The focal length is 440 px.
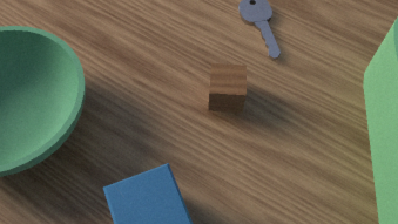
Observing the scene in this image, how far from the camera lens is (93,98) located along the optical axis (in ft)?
0.770

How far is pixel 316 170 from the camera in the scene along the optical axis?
0.712ft

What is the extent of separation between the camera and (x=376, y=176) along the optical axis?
21.3cm

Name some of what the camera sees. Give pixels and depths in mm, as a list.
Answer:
- key (259, 21): 259 mm
- block (155, 216): 169 mm

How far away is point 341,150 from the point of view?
223mm

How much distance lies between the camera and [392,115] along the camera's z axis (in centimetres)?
19.9

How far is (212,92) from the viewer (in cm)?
21.7

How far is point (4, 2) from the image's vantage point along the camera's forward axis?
0.267 meters

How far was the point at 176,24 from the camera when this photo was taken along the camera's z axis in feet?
0.857
